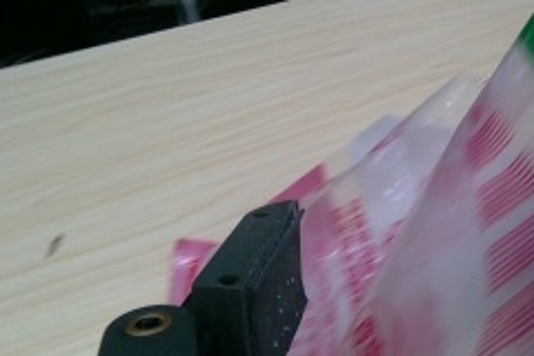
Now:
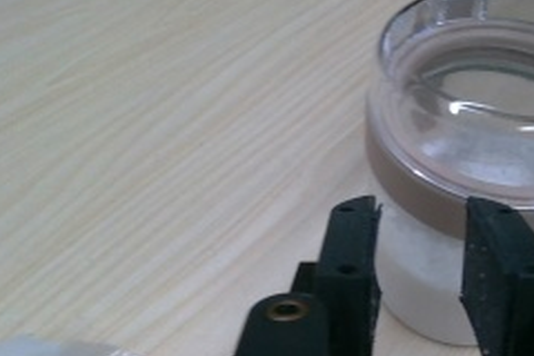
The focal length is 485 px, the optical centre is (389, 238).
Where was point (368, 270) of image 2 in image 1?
on the gripper
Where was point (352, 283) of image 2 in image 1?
on the gripper
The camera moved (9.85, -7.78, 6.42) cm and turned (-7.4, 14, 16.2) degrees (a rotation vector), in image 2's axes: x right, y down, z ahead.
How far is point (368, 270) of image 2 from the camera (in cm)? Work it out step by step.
Match in image 1: it moves with the camera, so can't triangulate
Estimated depth: about 8.2 cm
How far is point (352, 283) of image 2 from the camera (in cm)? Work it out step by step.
Match in image 1: it moves with the camera, so can't triangulate
Estimated depth: about 8.0 cm
